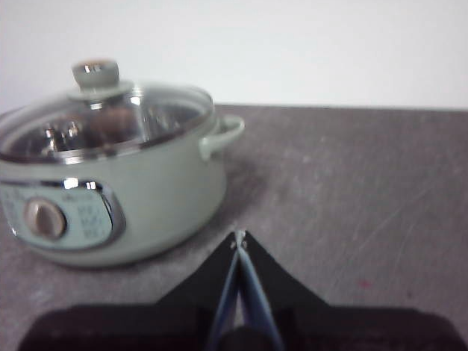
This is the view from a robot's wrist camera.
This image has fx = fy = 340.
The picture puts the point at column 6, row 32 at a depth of 37 inches.
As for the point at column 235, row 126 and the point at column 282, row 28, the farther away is the point at column 282, row 28.
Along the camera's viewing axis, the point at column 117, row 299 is 13 inches out.
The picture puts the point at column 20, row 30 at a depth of 37 inches.
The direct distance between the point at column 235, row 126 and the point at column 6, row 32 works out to 36 inches.
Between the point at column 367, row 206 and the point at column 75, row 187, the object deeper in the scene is the point at column 367, row 206.
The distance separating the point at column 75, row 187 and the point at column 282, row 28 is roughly 23 inches.
